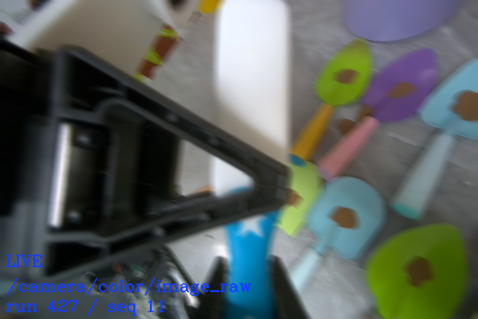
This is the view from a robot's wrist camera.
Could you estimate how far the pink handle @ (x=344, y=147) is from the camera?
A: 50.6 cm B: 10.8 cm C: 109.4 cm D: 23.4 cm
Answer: D
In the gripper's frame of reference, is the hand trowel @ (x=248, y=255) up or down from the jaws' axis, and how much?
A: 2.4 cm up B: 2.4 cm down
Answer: A
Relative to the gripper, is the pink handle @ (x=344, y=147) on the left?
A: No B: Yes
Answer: A
